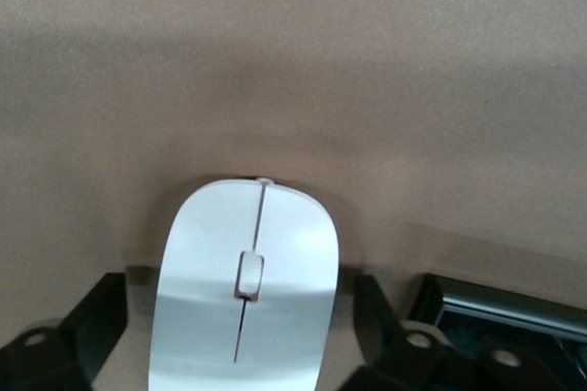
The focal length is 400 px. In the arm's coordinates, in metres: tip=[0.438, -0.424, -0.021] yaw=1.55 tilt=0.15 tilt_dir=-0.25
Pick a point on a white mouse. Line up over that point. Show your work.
White mouse: pixel (247, 294)
Where the gripper would land: (240, 300)
Offset right in the image ~ 0.007 m
Offset up in the image ~ 0.027 m
Image right, in the arm's axes = (cos(yaw), sin(yaw)) = (cos(1.55), sin(1.55)) = (0.021, 1.000)
Image up, in the arm's axes = (-sin(yaw), cos(yaw)) = (-1.000, 0.021)
Move = offset right * image right + offset up * image up = 0.007 * (0.021, 1.000) + 0.027 * (-1.000, 0.021) = (-0.027, 0.008) m
New position = tip + move = (0.438, -0.424) + (-0.027, 0.008) = (0.411, -0.416) m
Length of the move = sqrt((-0.027)**2 + 0.008**2) = 0.028 m
Already lined up (within 0.02 m)? 0.028 >= 0.02, so no
